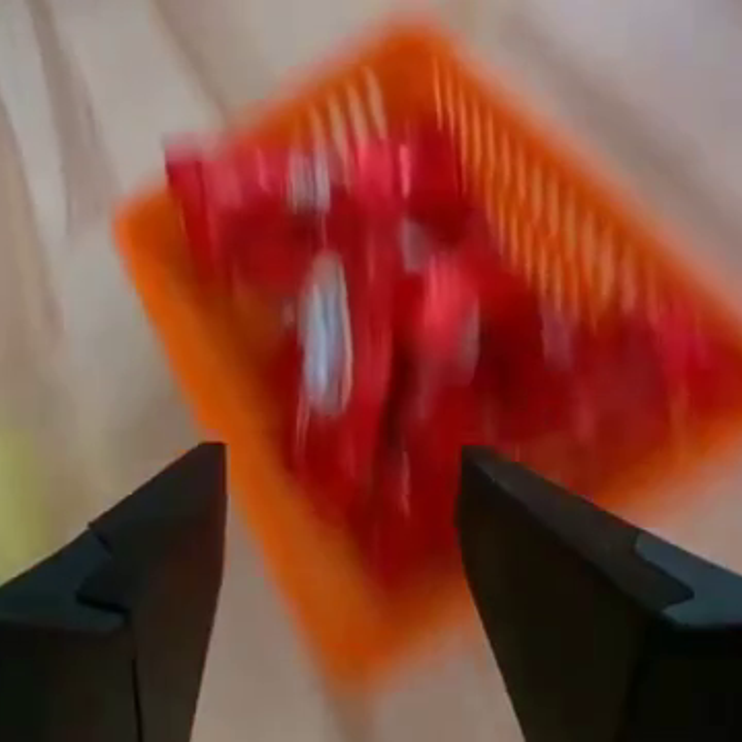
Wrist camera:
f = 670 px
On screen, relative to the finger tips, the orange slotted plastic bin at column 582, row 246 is higher.
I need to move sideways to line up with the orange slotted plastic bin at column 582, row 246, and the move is 0.062 m to the right.
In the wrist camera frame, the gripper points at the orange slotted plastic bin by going up.
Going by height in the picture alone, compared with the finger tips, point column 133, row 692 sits lower.
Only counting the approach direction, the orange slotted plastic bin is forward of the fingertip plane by 0.074 m.
